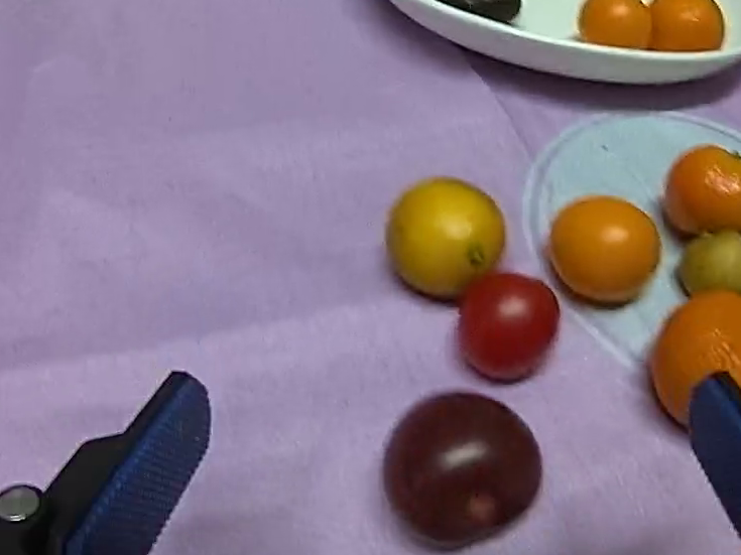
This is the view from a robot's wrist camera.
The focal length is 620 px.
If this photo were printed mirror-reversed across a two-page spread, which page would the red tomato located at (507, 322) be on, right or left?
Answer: left
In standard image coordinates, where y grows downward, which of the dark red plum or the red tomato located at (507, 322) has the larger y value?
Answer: the dark red plum
